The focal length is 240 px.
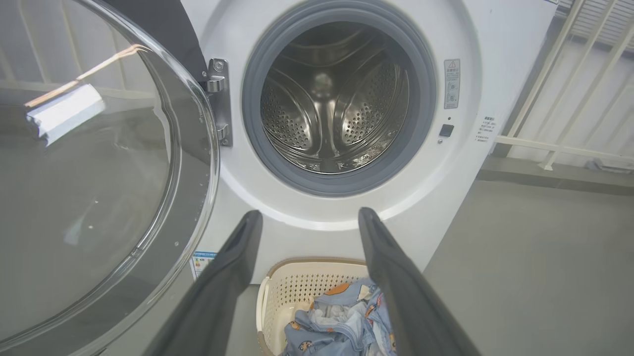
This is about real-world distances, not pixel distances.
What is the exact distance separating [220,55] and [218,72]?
0.024m

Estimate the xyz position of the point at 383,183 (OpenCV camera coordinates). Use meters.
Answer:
(0.138, 0.024, 0.506)

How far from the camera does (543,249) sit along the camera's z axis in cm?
88.2

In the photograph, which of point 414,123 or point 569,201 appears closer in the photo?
point 414,123

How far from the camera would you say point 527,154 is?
1423 mm

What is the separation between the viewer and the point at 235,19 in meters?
0.332

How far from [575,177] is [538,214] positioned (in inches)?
24.20

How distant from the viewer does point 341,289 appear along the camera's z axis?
562mm

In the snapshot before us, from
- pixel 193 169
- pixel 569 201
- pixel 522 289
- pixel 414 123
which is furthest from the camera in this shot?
pixel 569 201

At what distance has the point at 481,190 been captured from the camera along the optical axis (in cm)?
122.3

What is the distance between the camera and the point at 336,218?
1.769 feet

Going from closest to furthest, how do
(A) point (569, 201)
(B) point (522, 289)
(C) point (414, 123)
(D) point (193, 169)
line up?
1. (D) point (193, 169)
2. (C) point (414, 123)
3. (B) point (522, 289)
4. (A) point (569, 201)

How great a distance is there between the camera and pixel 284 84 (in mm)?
689

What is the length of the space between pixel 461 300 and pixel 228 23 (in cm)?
82.8

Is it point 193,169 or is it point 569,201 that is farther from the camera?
point 569,201

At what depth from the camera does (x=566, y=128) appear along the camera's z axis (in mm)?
1314

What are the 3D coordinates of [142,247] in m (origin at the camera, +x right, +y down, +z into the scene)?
(-0.223, 0.097, 0.314)

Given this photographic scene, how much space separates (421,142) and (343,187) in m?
0.169

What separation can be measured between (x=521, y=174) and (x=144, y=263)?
1.732m

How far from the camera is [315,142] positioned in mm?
764

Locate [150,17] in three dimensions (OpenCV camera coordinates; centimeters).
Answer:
(-16.2, -15.2, 23.6)

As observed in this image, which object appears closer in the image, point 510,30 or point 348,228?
point 510,30

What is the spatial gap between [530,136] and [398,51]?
1472mm
